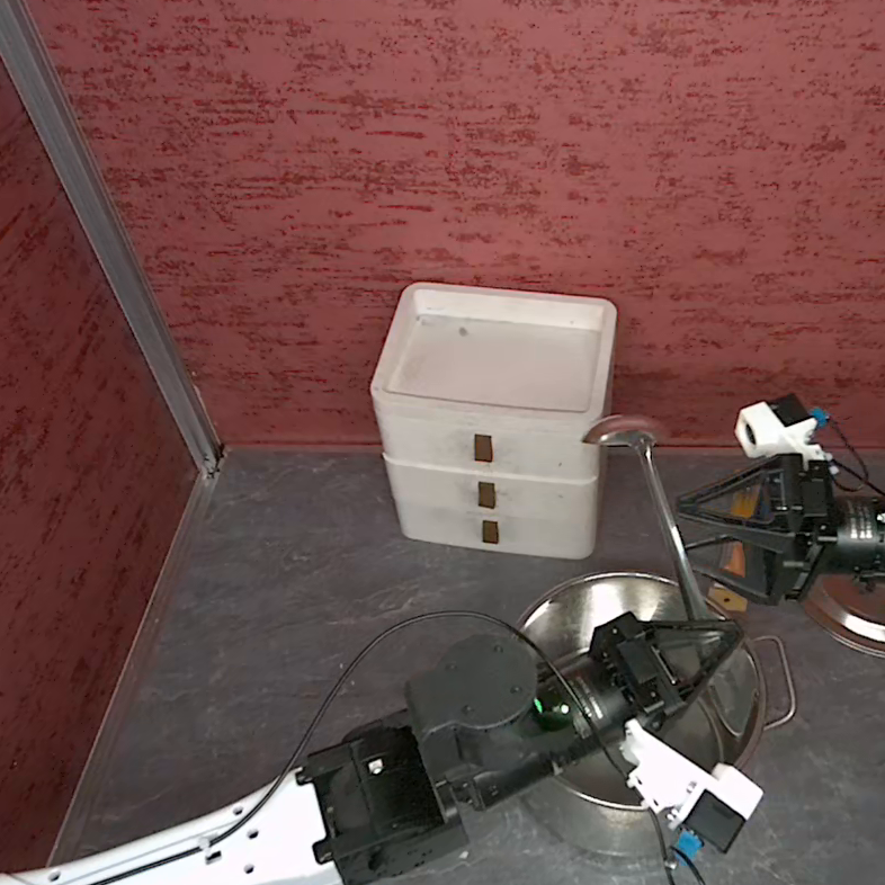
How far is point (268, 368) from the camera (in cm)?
116.1
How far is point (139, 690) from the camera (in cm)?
100.7
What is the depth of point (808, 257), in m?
1.012
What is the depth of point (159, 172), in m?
0.939
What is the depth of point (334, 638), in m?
1.026
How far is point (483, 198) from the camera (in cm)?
95.2
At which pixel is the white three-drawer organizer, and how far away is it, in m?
(488, 404), 0.943 m
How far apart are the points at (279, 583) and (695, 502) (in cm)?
71.4
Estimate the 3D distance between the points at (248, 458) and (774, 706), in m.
0.857
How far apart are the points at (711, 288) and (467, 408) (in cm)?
36.3
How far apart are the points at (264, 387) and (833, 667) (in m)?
0.873
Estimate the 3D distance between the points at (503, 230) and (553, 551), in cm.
41.9
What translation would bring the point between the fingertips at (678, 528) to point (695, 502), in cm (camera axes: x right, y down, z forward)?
0.7, -1.8, -3.2
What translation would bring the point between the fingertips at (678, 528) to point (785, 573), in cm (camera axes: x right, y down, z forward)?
7.1, 3.1, -1.8
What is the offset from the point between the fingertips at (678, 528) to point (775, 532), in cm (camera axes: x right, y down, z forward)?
5.3, 0.2, -6.0
